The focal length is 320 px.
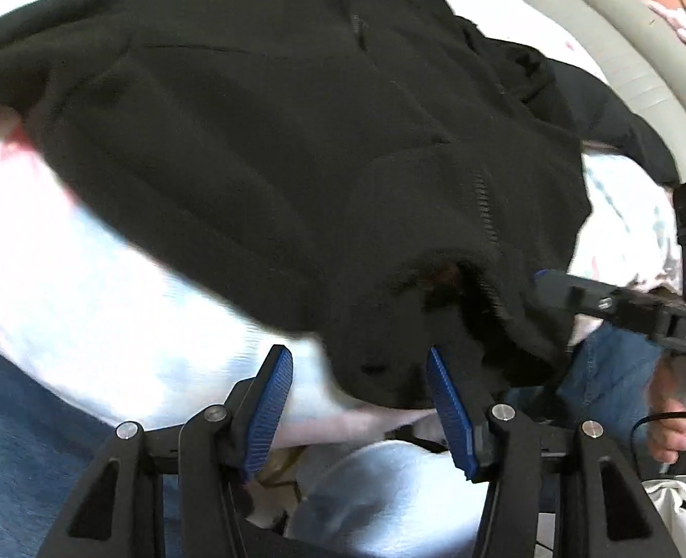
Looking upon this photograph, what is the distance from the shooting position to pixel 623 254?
1.213 ft

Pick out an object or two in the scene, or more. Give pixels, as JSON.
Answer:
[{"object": "black zip jacket", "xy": [273, 135]}, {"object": "pale floral bed", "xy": [83, 299]}]

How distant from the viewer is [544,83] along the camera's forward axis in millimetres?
369

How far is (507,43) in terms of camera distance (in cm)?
37.3

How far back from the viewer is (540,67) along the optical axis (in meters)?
0.361

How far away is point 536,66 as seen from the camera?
1.192ft
